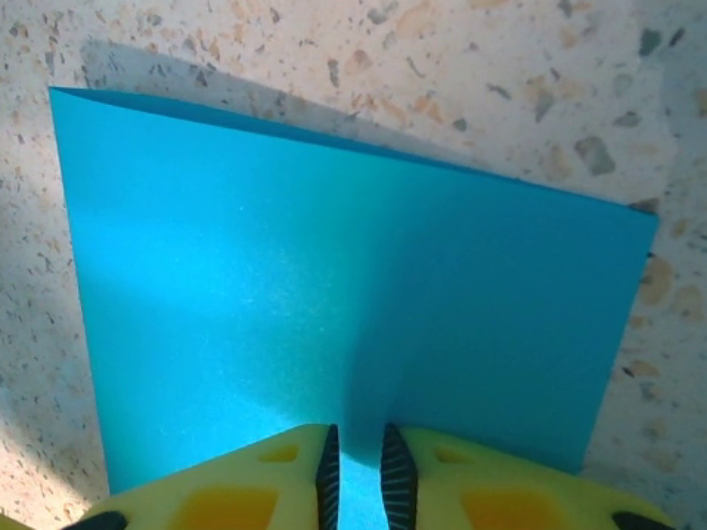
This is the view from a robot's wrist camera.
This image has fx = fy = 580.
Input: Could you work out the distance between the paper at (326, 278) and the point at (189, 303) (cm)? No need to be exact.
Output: Approx. 3 cm.
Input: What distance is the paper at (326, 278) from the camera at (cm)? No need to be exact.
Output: Approx. 9 cm.
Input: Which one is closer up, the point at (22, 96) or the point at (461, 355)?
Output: The point at (461, 355).
